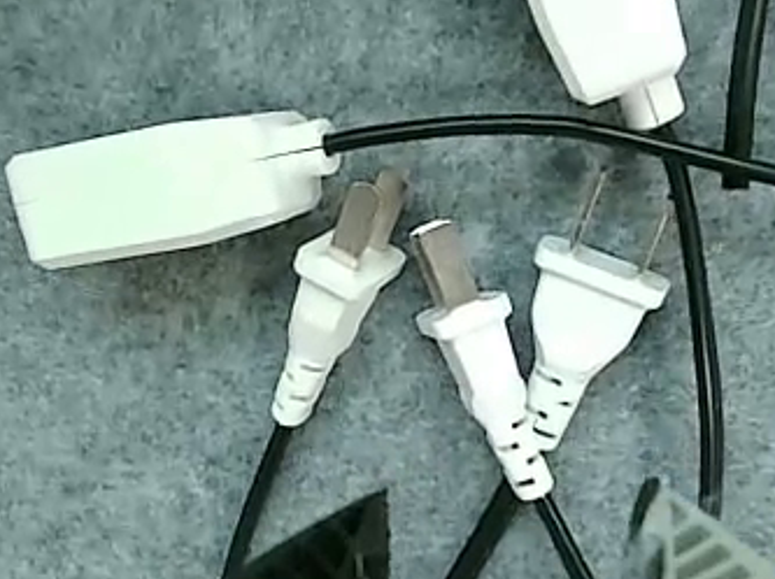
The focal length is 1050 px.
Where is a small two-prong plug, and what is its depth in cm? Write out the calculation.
Position in the image: (594, 296)
Edge pixels: (537, 279), (627, 345)
Size in pixels = √((627 − 537)² + (345 − 279)²) = 112 px
Physical size ≈ 2.0 cm
Depth = focal length × physical size / size in pixels = 1050 × 2.0 / 112 = 18.8 cm
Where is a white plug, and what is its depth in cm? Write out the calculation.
Position in the image: (187, 184)
Edge pixels: (20, 217), (326, 156)
Size in pixels = √((326 − 20)² + (217 − 156)²) = 312 px
Physical size ≈ 5.4 cm
Depth = focal length × physical size / size in pixels = 1050 × 5.4 / 312 = 18.2 cm
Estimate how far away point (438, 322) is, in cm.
17.8
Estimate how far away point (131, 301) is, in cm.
21.3
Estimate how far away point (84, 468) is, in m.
0.227
